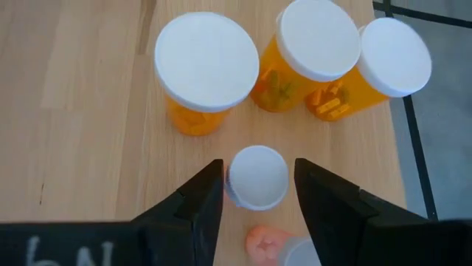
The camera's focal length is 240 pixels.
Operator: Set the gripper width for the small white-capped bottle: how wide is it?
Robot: 1.0 inches
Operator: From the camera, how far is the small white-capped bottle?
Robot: 3.8 inches
